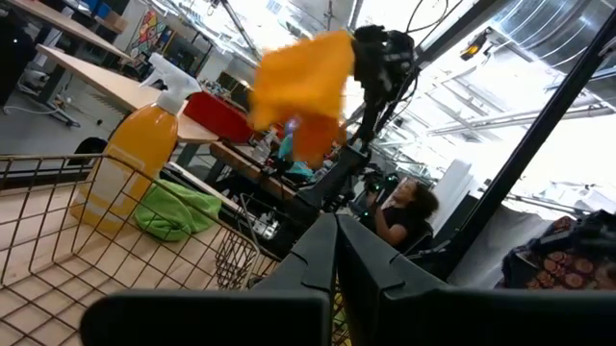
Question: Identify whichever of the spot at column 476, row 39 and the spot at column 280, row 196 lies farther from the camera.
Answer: spot at column 476, row 39

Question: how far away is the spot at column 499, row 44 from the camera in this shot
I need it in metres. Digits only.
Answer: 3.40

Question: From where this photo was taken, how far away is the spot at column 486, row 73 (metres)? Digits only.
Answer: 3.93

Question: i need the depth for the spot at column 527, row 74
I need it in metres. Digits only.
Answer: 3.42

